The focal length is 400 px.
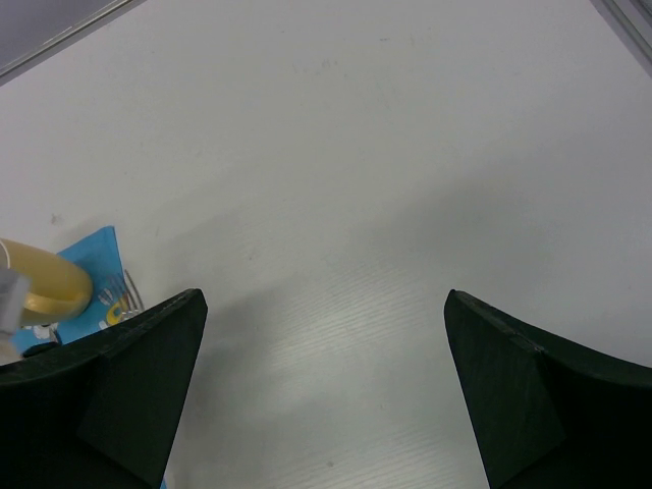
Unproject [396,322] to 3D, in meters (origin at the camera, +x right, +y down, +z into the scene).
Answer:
(0.063, 0.067, 0.339)

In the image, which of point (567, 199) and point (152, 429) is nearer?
point (152, 429)

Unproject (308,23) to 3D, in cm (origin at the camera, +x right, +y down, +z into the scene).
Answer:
(-1.6, -24.5, 44.5)

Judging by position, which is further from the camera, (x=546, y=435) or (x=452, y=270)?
(x=452, y=270)

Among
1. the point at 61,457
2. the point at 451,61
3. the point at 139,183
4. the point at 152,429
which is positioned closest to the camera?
the point at 61,457

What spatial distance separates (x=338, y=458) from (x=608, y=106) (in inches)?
14.60

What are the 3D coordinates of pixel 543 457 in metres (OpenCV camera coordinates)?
(0.045, 0.044, 0.081)

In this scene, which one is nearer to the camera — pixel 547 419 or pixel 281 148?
pixel 547 419

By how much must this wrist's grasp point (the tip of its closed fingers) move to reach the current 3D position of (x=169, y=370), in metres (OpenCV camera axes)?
(-0.045, 0.016, -0.032)

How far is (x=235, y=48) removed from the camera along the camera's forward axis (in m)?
0.467

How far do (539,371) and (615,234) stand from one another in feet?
0.967

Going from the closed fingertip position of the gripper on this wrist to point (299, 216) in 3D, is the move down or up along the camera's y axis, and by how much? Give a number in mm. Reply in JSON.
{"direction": "up", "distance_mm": 46}

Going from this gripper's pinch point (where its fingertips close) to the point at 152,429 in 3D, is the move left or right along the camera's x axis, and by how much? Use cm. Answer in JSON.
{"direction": "left", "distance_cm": 4.5}

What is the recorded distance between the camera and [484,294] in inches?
12.81

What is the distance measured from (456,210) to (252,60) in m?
0.287

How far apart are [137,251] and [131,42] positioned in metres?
0.288

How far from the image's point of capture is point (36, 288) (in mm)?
357

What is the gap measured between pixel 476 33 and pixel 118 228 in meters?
0.427

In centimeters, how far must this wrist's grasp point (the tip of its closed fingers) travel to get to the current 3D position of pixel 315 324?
21.5

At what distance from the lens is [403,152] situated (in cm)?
37.5

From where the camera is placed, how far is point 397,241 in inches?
14.00

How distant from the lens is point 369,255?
36.0 centimetres

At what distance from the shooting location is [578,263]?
1.022 feet

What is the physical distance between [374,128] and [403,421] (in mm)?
263

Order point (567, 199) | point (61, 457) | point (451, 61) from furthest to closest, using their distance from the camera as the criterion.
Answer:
point (451, 61) > point (567, 199) > point (61, 457)

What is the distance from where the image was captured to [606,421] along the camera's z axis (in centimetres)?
6.2

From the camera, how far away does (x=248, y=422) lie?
0.353 meters
